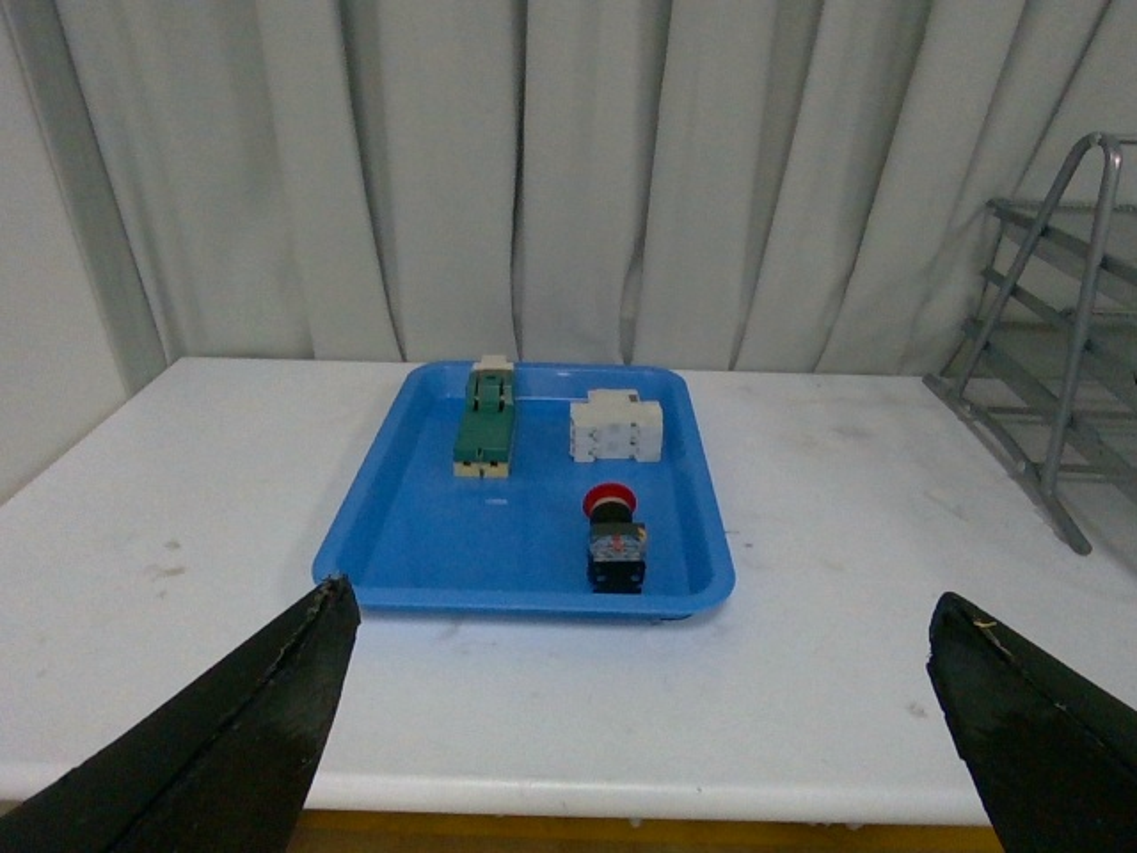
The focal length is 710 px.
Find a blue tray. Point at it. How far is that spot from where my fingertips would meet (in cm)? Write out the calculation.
Where the fingertips would meet: pixel (630, 586), depth ≈ 10.2 cm
Blue tray: pixel (429, 535), depth ≈ 51.5 cm
Ahead = object depth − fingertip depth = 51.5 − 10.2 = 41.3 cm
Right of the fingertips ≈ -11.0 cm
Down from the fingertips ≈ 5.0 cm
Straight-line distance = √(ahead² + right² + down²) = √(41.3² + (-11.0)² + 5.0²) = 43.0 cm
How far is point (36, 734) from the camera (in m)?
0.376
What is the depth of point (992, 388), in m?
0.689
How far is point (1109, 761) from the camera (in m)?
0.070
